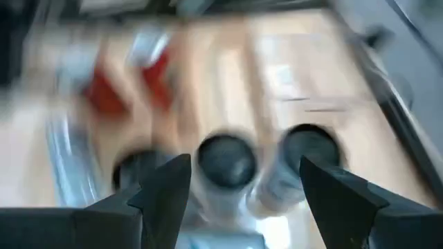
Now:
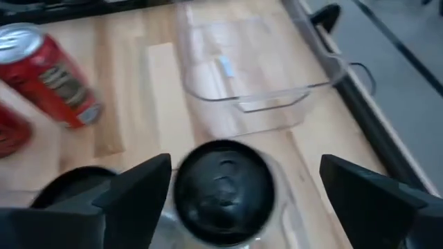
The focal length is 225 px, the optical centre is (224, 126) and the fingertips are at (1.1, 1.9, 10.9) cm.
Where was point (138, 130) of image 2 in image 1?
[210, 113]
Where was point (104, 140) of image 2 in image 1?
[183, 120]
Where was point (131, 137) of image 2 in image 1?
[205, 118]
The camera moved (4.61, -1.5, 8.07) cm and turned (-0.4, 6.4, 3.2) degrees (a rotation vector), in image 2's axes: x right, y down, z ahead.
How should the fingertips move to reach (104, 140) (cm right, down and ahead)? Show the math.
Same point in image 1: (183, 120)
Lens distortion: small
With the camera's turn undone = (183, 120) rotated by (0.4, -6.4, -3.2) degrees = (156, 121)
Disparity in x = 156 − 104 = 52 px
Pixels from centre = 156 − 224 = -68 px
Depth = (focal length × move right − pixels from centre × move ahead) / disparity = (225 × 4.61 − (-68) × 8.07) / 52 = (1037.25 − (-548.76)) / 52 = 1586.01 / 52 = 30.5 cm
Right of the camera ≈ -16.4 cm
Down from the camera ≈ 1.9 cm
From the fingertips = (right, down, depth) − fingertips = (-16.4, 1.9, 30.5) − (1.1, 1.9, 10.9) = (-17.5, 0.0, 19.6) cm
Between the fingers? no
